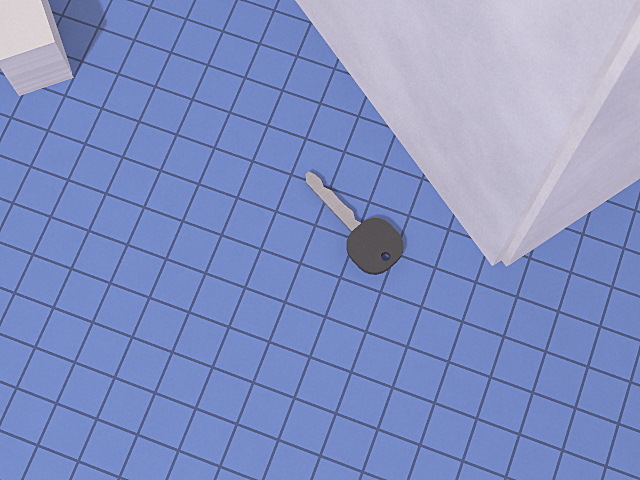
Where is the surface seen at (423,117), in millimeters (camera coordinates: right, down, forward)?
(40, -48, 410)

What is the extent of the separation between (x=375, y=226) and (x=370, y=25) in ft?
0.281

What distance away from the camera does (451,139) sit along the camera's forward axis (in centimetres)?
39.5

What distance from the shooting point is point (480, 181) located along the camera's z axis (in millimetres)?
393

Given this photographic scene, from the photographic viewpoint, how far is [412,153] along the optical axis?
45.0 centimetres

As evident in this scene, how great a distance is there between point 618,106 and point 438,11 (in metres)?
0.070

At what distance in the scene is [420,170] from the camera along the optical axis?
453 mm

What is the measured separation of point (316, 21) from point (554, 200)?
153 mm

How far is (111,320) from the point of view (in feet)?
1.426

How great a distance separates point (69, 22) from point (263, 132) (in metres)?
0.104

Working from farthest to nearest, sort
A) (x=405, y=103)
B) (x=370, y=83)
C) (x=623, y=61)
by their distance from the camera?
(x=370, y=83)
(x=405, y=103)
(x=623, y=61)

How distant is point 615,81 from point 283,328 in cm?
20.1

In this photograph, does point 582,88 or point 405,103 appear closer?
point 582,88

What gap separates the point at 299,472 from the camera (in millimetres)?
416

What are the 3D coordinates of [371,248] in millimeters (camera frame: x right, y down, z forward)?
(22, 4, 439)

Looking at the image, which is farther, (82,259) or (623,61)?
(82,259)

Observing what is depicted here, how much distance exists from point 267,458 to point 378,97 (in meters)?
0.157

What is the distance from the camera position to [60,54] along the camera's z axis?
0.446 metres

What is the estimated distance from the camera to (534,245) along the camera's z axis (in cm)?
43.4

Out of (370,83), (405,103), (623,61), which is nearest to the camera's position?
(623,61)

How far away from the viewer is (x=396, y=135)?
0.456 m

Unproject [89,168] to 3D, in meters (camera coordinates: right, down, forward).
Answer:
(-0.100, -0.031, 0.454)

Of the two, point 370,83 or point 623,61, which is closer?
point 623,61
